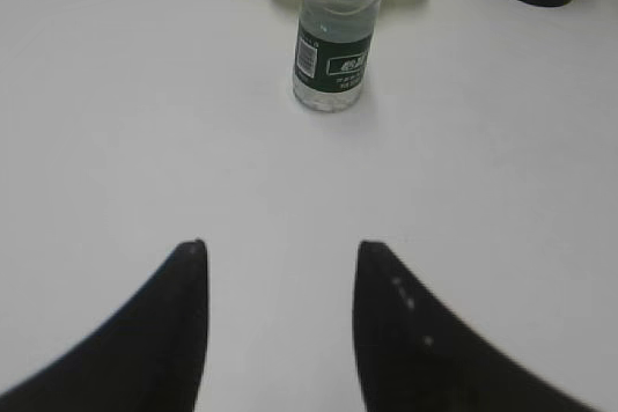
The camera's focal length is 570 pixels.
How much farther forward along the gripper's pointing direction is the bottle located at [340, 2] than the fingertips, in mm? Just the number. 304
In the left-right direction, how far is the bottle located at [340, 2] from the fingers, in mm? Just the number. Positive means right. 46
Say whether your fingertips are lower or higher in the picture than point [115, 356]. higher
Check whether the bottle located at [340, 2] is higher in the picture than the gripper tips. yes
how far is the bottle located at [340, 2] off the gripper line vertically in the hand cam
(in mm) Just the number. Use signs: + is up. 16
